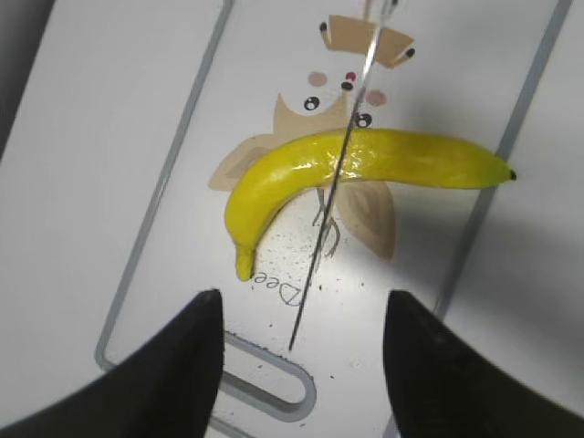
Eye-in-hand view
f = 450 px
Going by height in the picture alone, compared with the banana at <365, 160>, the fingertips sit lower.
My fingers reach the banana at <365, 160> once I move 2 inches to the right, 0 inches up and 6 inches forward.
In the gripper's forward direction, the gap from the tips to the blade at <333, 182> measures 7 inches.
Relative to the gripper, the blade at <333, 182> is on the right.
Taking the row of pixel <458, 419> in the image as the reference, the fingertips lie above it.
